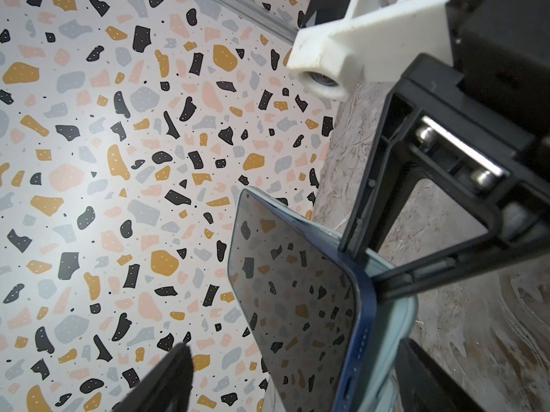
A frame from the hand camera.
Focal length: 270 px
What's the depth to the surface at x=435, y=254?
(A) 83 millimeters
(B) 34 millimeters
(C) 53 millimeters
(D) 22 millimeters
Answer: (A)
what is distance of the surface at x=167, y=194 to the camera
(A) 1036 millimeters
(B) 663 millimeters
Answer: (B)
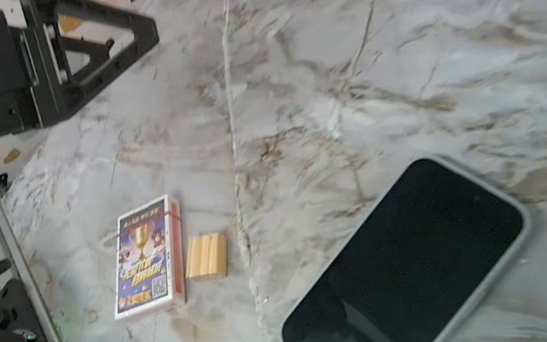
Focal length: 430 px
What's the depth to the surface at x=58, y=205?
(A) 472 millimeters
(B) 1836 millimeters
(C) 931 millimeters
(D) 3620 millimeters
Answer: (A)
what is distance of the surface at x=322, y=180 to the camera
(A) 99 millimeters
(B) 333 millimeters
(C) 182 millimeters
(D) 611 millimeters
Answer: (B)
